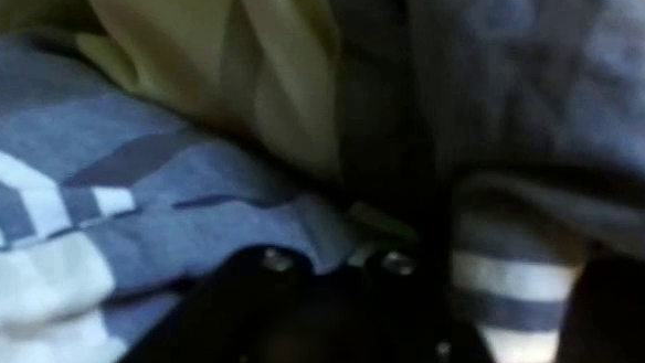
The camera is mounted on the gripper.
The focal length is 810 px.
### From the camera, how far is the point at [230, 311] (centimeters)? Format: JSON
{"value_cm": 11}

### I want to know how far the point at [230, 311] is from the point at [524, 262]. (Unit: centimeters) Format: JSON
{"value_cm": 4}

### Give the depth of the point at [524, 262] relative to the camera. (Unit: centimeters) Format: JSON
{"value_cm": 11}

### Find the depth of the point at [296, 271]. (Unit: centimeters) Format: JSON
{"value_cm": 12}

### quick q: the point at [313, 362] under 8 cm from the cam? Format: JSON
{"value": false}

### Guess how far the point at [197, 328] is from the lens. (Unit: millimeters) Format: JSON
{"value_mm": 107}

